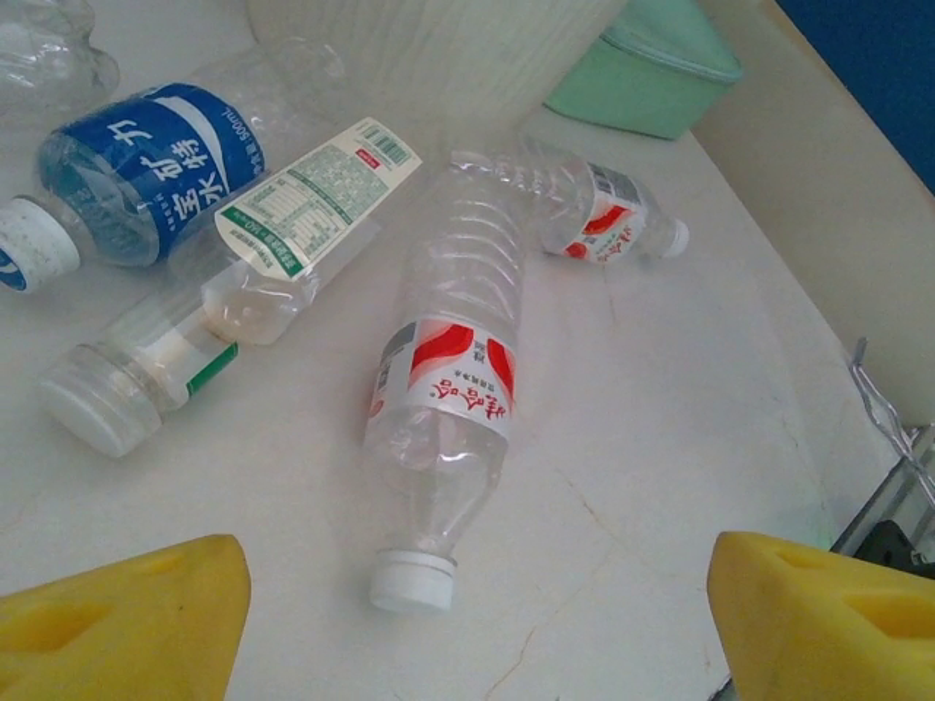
Depth to the blue-labelled bottle located at column 132, row 171, please. Give it in centimetres. 22.3
In the wrist-mounted camera's picture, how far above or below the tool's aim does the green-printed white label located at column 284, row 225 appear, in centimetres? up: 1.5
How much reach is still needed along the approach axis to get level with the green-printed white label located at column 284, row 225, in centimetres? 17.0
In the robot's wrist image, does the tool tip move up or down to aim at the blue-labelled bottle located at column 132, row 171? up
lateral delta fingertips to the blue-labelled bottle located at column 132, row 171
Give it in centimetres. left: 13.5
Side offset from my fingertips to the green-printed white label located at column 284, row 225, in centimetres? left: 8.0
